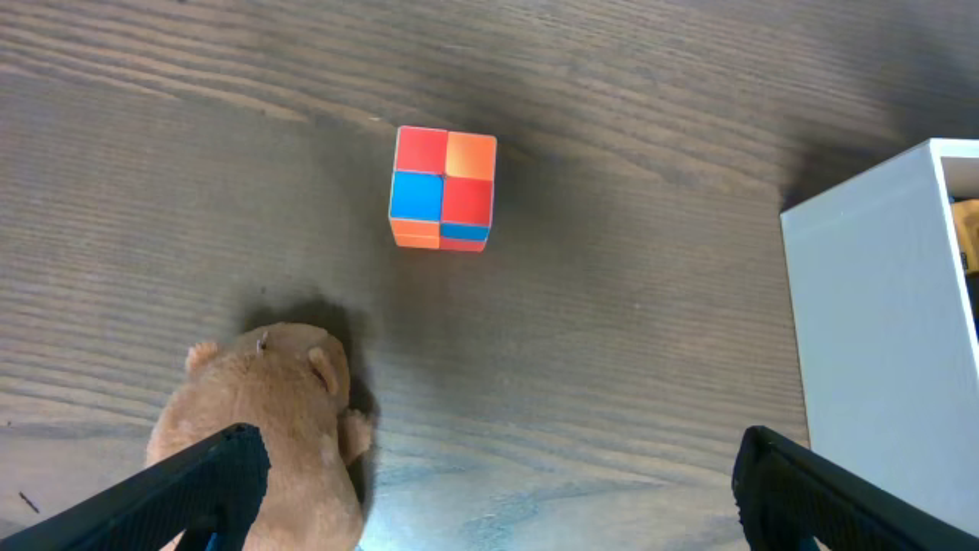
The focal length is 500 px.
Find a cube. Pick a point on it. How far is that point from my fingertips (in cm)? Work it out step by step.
Where the fingertips would meet: at (488, 452), depth ≈ 9.5 cm
Cube: at (439, 208), depth ≈ 24.0 cm
Forward = object depth - fingertip depth = 24.0 - 9.5 = 14.5 cm
Right of the fingertips ≈ -2.5 cm
Down from the fingertips ≈ -6.6 cm
Distance = √(forward² + right² + down²) = √(14.5² + (-2.5)² + (-6.6)²) = 16.1 cm
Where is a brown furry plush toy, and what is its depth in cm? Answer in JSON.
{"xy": [269, 381], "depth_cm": 19.4}
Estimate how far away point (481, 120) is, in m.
0.308
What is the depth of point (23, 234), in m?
0.263
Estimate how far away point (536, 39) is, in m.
0.325
